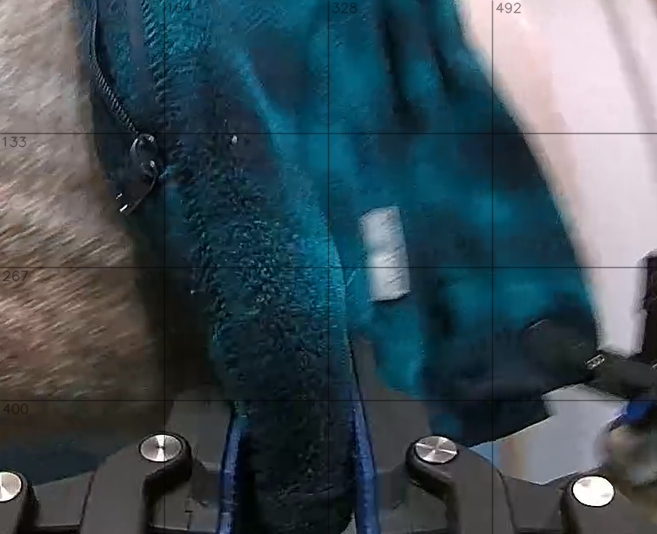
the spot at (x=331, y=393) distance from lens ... 0.097 m
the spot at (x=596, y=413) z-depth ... 1.113 m
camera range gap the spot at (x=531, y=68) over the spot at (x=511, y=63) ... 0.127 m
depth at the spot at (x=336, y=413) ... 0.097 m
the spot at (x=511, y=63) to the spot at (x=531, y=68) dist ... 0.159 m
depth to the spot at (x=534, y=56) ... 0.758 m
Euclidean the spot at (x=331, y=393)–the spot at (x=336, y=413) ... 0.004 m
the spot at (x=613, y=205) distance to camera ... 1.137 m
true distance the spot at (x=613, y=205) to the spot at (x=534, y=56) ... 0.557 m
